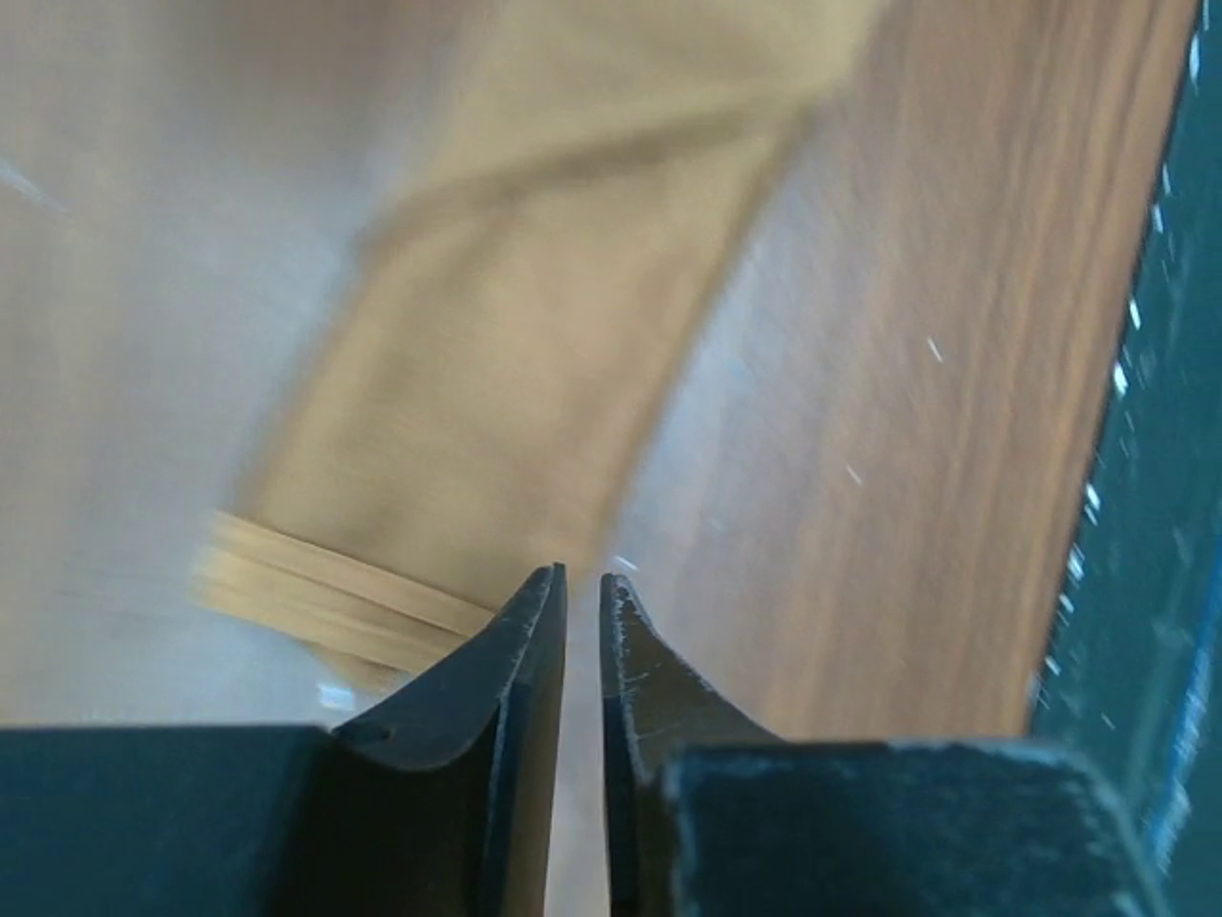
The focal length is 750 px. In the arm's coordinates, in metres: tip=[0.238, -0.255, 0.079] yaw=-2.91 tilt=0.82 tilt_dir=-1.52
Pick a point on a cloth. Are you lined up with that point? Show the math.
Cloth: pixel (451, 453)
Where the gripper would land if lowered straight down: (548, 539)
Offset right in the image ≈ -0.028 m
Offset up in the image ≈ 0.025 m
Image right, in the arm's axes = (cos(yaw), sin(yaw)) = (cos(-2.91), sin(-2.91)) = (-0.973, -0.230)
Image up, in the arm's axes = (-sin(yaw), cos(yaw)) = (0.230, -0.973)
Move = offset right * image right + offset up * image up = -0.028 * (-0.973, -0.230) + 0.025 * (0.230, -0.973) = (0.033, -0.018) m
Goal = tip + move = (0.238, -0.255) + (0.033, -0.018) = (0.271, -0.273) m
Distance to move = sqrt(0.033^2 + (-0.018)^2) = 0.038 m
Lined up (within 0.02 m)? 0.038 >= 0.02, so no
